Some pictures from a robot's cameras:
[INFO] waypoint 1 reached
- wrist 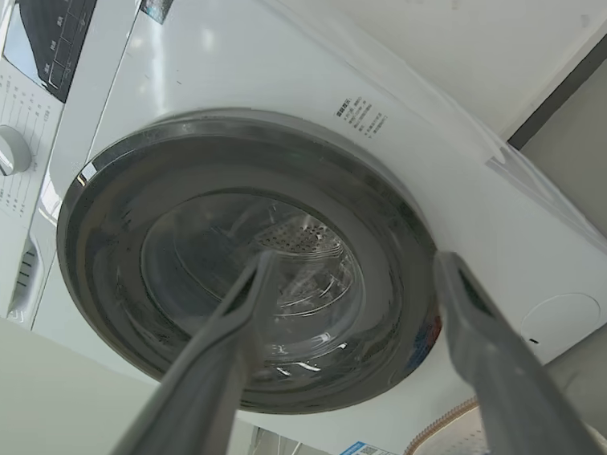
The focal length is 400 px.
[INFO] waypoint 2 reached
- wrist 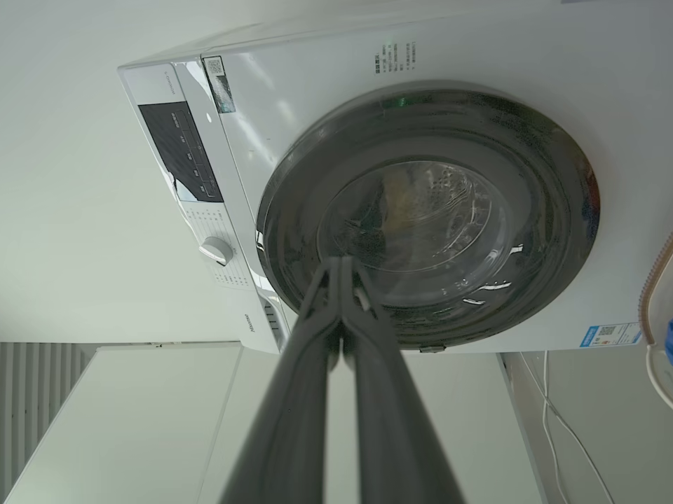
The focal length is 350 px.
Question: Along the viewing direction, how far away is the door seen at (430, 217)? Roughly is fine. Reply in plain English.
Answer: The camera sees the door seen at (430, 217) at a depth of 576 millimetres.

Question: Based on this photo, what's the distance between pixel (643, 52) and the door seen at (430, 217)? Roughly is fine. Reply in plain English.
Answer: The Euclidean distance from pixel (643, 52) to the door seen at (430, 217) measures 325 millimetres.

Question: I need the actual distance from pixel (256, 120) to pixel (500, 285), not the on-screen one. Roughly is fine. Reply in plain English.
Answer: The Euclidean distance from pixel (256, 120) to pixel (500, 285) measures 459 millimetres.

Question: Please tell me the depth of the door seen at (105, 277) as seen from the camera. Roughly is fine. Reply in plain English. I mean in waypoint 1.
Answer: The door seen at (105, 277) lies at roughly 539 millimetres from the camera.

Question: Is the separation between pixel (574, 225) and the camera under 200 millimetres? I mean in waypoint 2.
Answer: Nope.

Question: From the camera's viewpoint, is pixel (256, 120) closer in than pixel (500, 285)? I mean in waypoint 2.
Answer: Yep.

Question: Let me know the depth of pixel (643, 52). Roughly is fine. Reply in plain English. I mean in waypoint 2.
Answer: The camera sees pixel (643, 52) at a depth of 373 millimetres.

